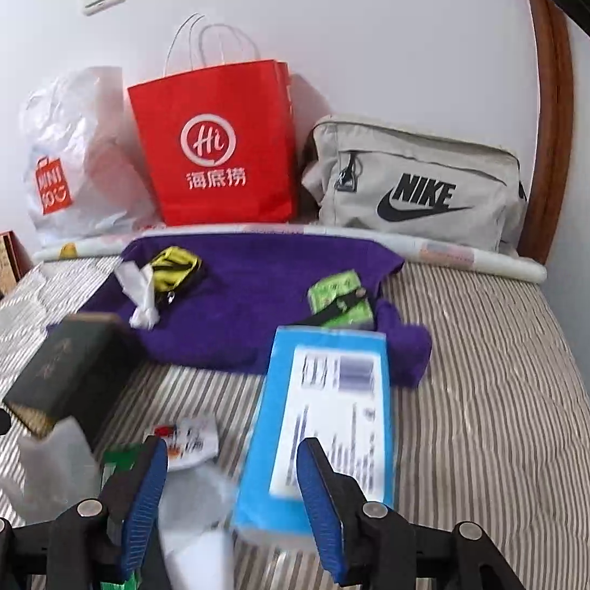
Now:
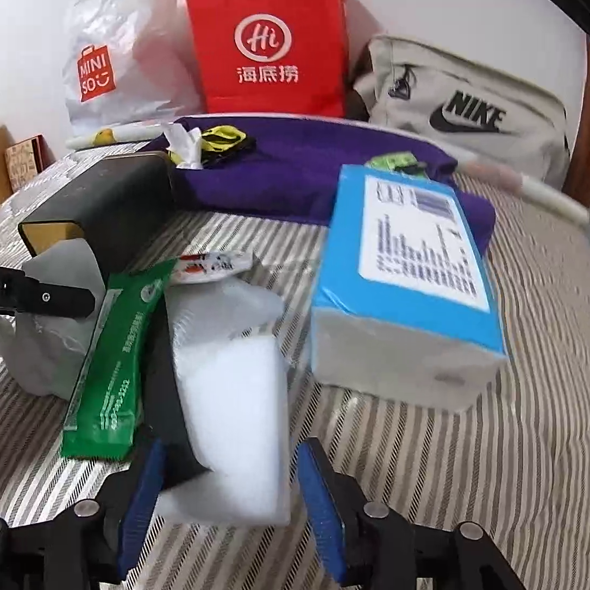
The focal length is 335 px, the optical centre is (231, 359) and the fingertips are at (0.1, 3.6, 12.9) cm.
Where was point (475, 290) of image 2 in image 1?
[373, 485]
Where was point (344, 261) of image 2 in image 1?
[259, 474]
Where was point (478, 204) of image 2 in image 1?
[411, 334]
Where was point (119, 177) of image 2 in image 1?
[79, 355]
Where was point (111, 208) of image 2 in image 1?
[77, 389]
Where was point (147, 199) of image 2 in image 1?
[107, 367]
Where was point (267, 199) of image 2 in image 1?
[214, 358]
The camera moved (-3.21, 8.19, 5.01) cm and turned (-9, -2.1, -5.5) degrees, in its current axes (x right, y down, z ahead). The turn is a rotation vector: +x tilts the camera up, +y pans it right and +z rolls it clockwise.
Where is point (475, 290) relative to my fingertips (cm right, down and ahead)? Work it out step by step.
Same point in image 1: (373, 485)
Lens distortion: too large to triangulate
Estimated depth ≈ 12.0 cm
Right of the camera ≈ 11.1 cm
Down from the camera ≈ -3.1 cm
From the fingertips = (right, down, depth) - fingertips = (11.1, -3.1, 12.0) - (0.1, 3.6, 12.9) = (11.0, -6.7, -0.9) cm
Is that point where the fingertips would close? no
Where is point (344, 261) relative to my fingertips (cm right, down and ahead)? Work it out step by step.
Same point in image 1: (259, 474)
Lens distortion: too large to triangulate
Estimated depth ≈ 14.0 cm
Right of the camera ≈ 5.1 cm
Down from the camera ≈ -4.4 cm
From the fingertips = (right, down, depth) - fingertips = (5.1, -4.4, 14.0) - (0.1, 3.6, 12.9) = (5.0, -8.0, 1.1) cm
Is that point where the fingertips would close? no
